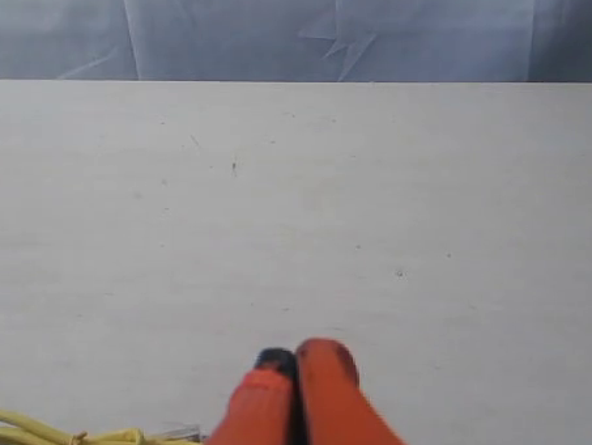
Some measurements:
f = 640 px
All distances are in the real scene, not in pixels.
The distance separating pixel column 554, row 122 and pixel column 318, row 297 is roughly 319 millimeters.
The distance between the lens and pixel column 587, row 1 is 700 millimeters.
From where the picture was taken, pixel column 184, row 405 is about 330 millimeters away.
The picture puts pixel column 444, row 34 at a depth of 732 millimeters.
